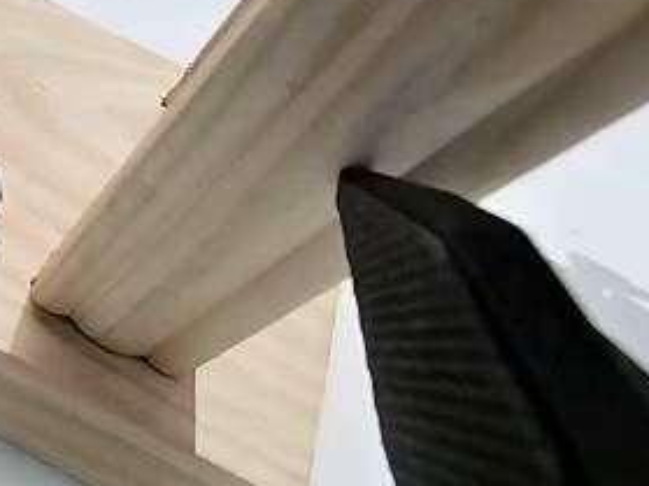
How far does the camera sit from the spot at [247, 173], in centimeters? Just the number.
10.4
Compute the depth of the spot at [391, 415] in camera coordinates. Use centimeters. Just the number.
8.5
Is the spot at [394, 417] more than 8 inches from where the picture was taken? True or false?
False
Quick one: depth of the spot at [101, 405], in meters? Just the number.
0.136
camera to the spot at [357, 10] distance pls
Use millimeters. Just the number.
84
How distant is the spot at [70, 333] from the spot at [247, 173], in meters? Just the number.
0.065
